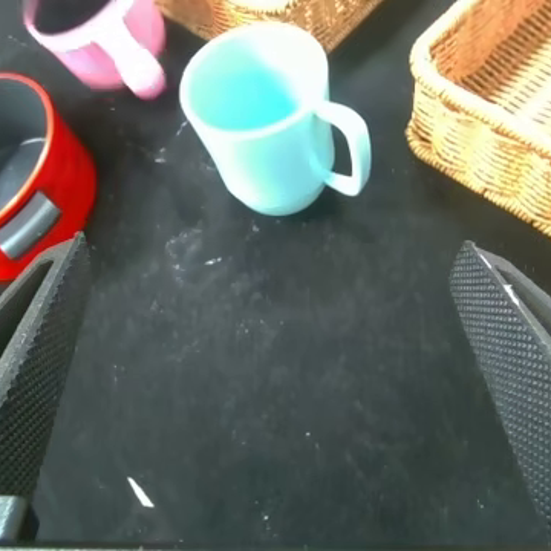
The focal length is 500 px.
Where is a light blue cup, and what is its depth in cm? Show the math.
Pixel: (259, 109)
Edges: (227, 33), (317, 195)
Size in pixels = sqrt((317 - 227)^2 + (195 - 33)^2) = 185 px
Real size ≈ 10.7 cm
Distance from the camera = focal length * real size / size in pixels = 500 * 10.7 / 185 = 28.9 cm
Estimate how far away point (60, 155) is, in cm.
33.9
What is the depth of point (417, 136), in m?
0.321
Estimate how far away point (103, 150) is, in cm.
40.3
